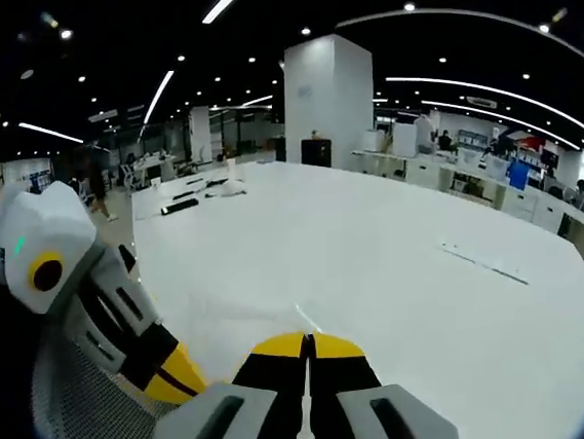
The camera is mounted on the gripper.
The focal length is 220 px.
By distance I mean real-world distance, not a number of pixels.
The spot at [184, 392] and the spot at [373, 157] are 327.6 cm apart.
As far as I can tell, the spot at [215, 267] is 43.4 cm from the camera.
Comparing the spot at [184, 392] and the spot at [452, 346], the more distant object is the spot at [452, 346].
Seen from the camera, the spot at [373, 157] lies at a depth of 294.5 cm.
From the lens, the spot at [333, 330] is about 27.7 cm away.
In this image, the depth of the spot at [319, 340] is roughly 9.7 cm.
